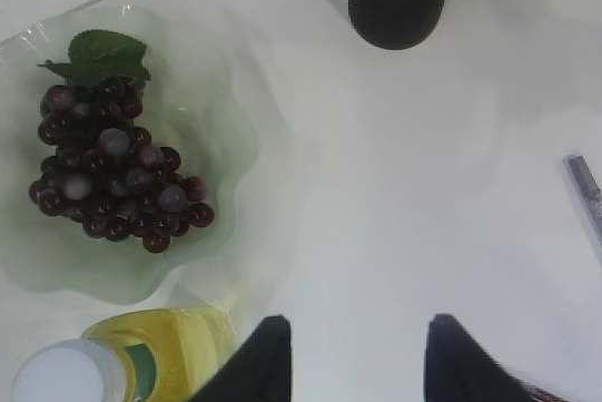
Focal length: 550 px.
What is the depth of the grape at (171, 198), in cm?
35.4
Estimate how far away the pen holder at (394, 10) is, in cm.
43.9
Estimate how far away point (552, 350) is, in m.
0.426
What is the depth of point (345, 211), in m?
0.445
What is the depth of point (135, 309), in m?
0.429
